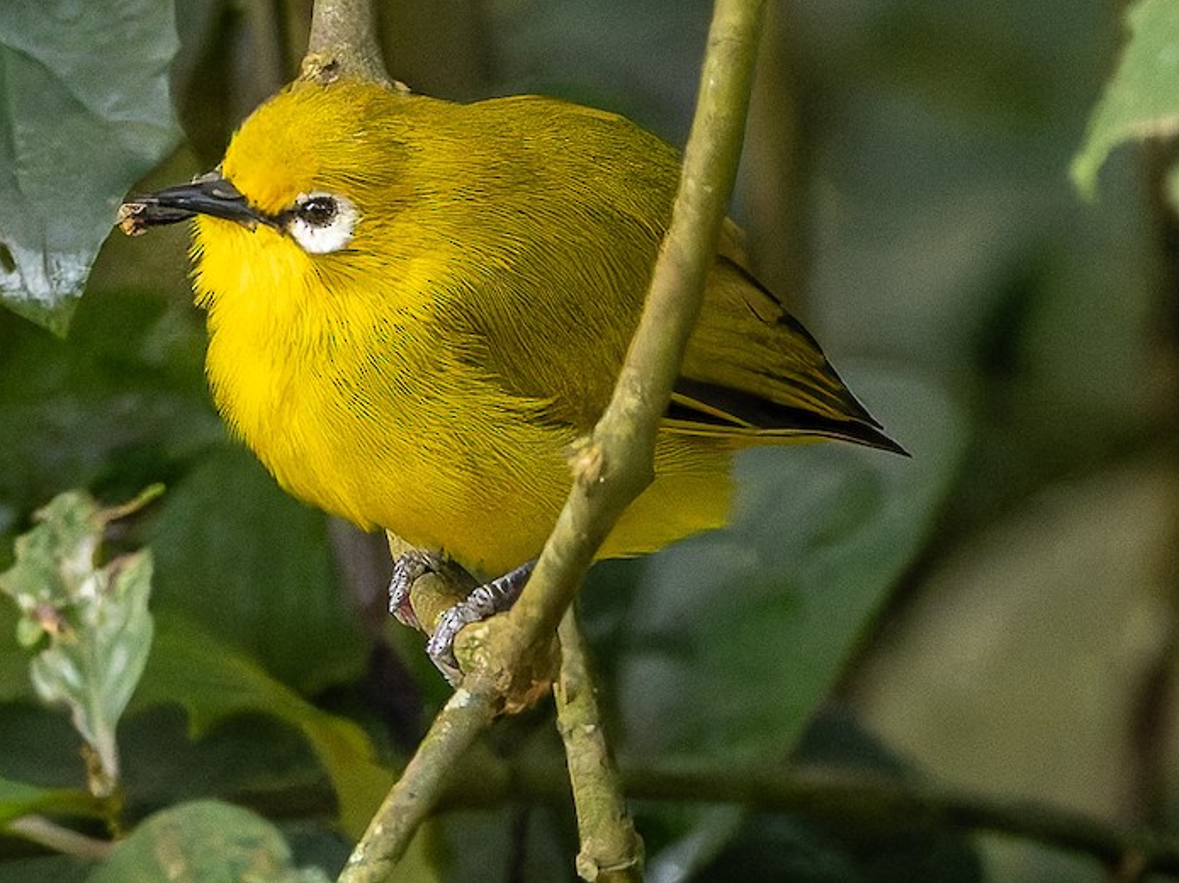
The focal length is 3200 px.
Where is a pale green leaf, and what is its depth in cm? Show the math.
Location: (80, 615)
Edge pixels: (60, 494), (111, 783)
Apparent size = sqrt((111 - 60)**2 + (783 - 494)**2) = 293 px
Actual size ~ 3.0 cm
Depth = focal length * actual size / apparent size = 3200 * 3.0 / 293 = 32.8 cm
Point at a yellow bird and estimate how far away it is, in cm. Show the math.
Location: (471, 325)
Edge pixels: (128, 202), (892, 447)
Apparent size = sqrt((892 - 128)**2 + (447 - 202)**2) = 802 px
Actual size ~ 10.2 cm
Depth = focal length * actual size / apparent size = 3200 * 10.2 / 802 = 40.7 cm
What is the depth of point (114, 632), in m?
0.323
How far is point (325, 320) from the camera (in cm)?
40.5
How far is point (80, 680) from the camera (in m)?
0.322
